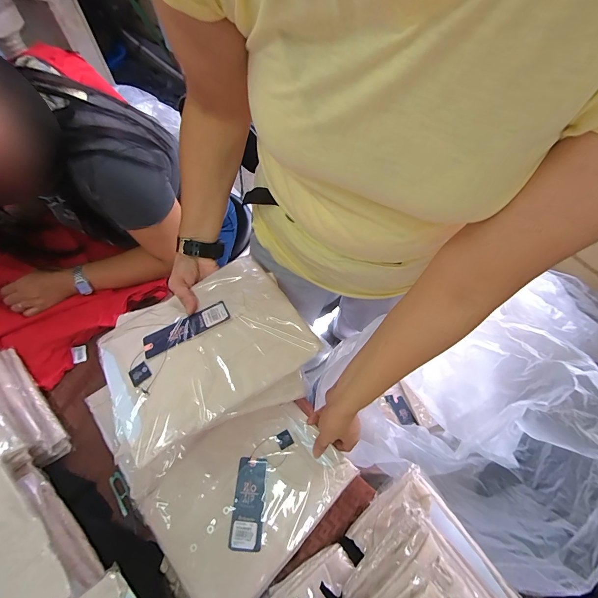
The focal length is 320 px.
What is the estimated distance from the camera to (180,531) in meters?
0.465

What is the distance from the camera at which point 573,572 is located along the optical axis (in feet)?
1.711

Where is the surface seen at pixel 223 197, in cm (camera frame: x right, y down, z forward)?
(-11.0, -14.8, 45.9)

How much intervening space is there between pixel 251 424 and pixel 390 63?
51.7cm

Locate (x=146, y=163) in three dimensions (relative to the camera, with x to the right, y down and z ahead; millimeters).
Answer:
(-270, -240, 557)

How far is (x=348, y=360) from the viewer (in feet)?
2.006

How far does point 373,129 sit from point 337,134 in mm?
27

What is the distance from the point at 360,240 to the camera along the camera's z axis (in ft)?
1.229

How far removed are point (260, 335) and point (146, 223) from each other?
0.344 meters

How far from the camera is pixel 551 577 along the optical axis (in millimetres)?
520

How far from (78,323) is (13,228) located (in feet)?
0.827

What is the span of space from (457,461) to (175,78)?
2.669 m

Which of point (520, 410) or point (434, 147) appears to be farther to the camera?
point (520, 410)

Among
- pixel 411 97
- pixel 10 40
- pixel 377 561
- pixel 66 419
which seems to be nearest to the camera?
pixel 411 97

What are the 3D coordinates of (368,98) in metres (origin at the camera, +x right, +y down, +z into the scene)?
(0.047, -0.135, 0.212)

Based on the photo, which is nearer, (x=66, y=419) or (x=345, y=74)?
(x=345, y=74)

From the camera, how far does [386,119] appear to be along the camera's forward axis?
219 mm

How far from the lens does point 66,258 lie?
0.697 metres

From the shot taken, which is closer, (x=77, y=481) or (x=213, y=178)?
(x=213, y=178)

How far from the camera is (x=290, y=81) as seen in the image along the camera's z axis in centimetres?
21.9

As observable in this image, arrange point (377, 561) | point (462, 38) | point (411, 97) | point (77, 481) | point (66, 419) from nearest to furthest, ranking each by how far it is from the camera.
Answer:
point (462, 38) < point (411, 97) < point (377, 561) < point (77, 481) < point (66, 419)

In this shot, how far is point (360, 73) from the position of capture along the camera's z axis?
203mm

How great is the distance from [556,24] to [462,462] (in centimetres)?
79.3
